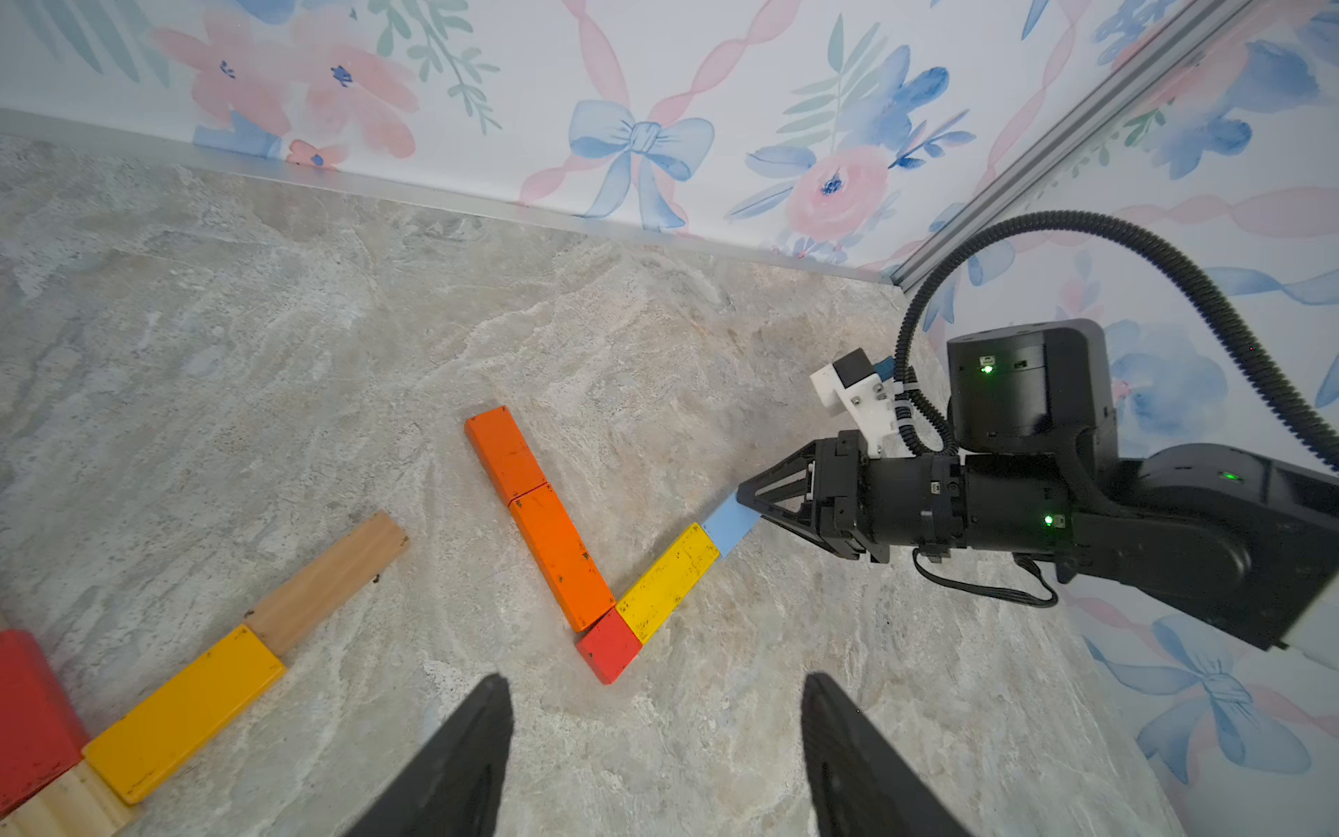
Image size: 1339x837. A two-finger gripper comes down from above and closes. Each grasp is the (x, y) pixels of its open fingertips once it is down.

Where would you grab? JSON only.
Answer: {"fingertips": [[664, 527], [712, 581]]}

